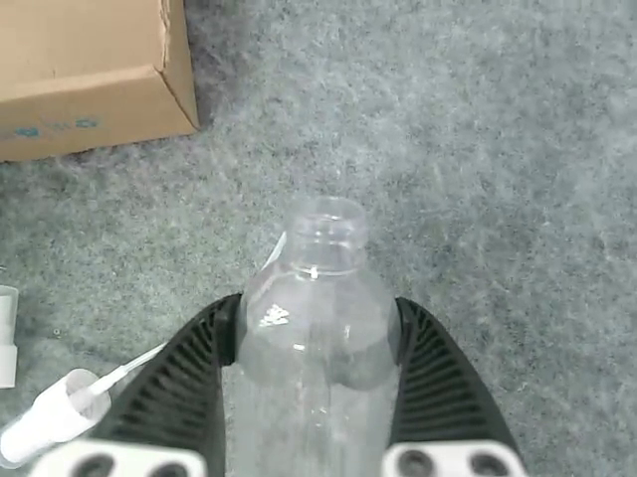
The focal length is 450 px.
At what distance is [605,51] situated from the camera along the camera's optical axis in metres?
0.236

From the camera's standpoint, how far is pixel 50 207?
0.214 metres

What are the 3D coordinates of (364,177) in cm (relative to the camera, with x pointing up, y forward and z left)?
(3.1, 22.0, -1.8)

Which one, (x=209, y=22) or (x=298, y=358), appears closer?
(x=298, y=358)

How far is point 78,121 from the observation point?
0.611 feet

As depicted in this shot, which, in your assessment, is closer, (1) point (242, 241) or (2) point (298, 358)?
(2) point (298, 358)

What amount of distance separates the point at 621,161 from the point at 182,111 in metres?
0.211

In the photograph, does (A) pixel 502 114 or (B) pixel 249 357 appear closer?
(B) pixel 249 357

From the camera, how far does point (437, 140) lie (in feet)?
0.736

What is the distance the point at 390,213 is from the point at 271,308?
0.351 feet

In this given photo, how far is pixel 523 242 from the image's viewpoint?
0.214m

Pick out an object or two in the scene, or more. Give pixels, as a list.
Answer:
- cardboard box [90, 69]

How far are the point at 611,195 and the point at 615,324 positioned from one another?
0.205ft

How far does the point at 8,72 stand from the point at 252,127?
0.386 ft

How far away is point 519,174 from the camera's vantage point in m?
0.221

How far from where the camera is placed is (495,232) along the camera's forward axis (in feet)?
0.706

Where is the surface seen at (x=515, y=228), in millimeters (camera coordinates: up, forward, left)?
(5, 216, -90)

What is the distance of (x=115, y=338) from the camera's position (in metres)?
0.202
